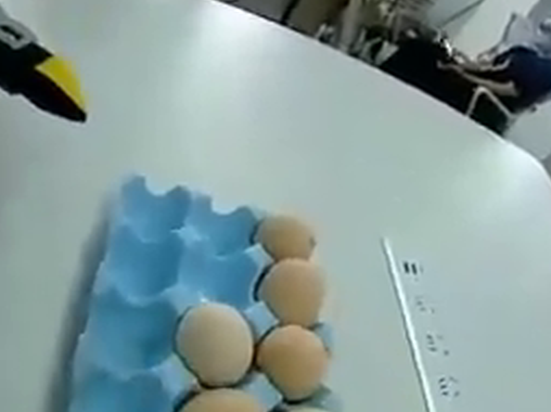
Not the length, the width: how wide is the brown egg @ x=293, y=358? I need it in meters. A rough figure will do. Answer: 0.04 meters
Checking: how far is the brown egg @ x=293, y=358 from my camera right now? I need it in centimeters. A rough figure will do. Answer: 24 centimeters
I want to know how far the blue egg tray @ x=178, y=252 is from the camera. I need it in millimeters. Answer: 269 millimeters
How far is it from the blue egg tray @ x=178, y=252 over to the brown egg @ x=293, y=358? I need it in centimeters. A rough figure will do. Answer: 9 centimeters
